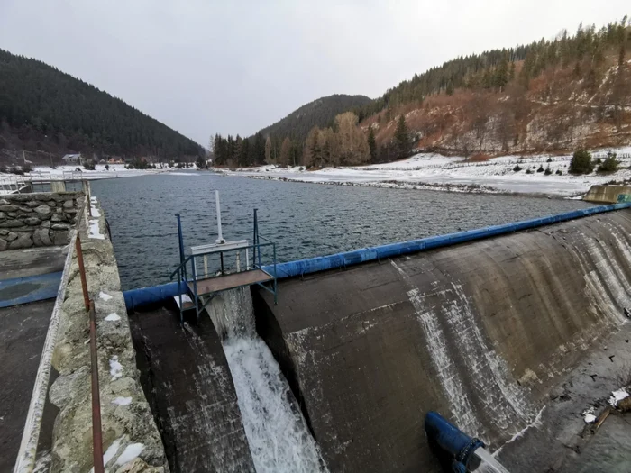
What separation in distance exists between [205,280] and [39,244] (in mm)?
8277

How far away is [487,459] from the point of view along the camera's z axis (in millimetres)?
6086

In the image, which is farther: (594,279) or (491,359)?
(594,279)

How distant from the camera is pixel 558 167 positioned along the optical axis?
5281cm

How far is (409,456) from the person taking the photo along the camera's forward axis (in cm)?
669

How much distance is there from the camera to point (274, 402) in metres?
6.55

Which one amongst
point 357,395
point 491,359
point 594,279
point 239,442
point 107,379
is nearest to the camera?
point 107,379

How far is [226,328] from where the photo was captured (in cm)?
739

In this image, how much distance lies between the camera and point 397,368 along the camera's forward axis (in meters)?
7.56

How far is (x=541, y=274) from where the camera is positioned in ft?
40.3

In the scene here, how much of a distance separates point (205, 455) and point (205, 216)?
2431 centimetres

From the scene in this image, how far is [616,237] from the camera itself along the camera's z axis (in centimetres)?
1764

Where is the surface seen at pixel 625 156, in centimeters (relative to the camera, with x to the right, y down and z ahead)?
(5062, -1312, 5384)

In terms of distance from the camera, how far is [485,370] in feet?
28.6

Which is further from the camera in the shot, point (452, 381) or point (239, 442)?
point (452, 381)

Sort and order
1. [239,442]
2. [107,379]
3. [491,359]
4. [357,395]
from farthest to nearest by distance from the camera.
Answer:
[491,359] > [357,395] > [239,442] > [107,379]

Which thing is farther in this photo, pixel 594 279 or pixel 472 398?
pixel 594 279

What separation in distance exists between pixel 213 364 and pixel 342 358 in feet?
8.85

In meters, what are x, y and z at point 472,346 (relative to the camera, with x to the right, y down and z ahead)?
(4.27, 2.98, 8.93)

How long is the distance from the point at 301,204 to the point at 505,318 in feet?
86.9

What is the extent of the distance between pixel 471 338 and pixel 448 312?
0.91m

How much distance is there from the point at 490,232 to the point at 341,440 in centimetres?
1138

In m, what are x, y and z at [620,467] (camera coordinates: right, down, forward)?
(6.72, 5.08, 7.25)
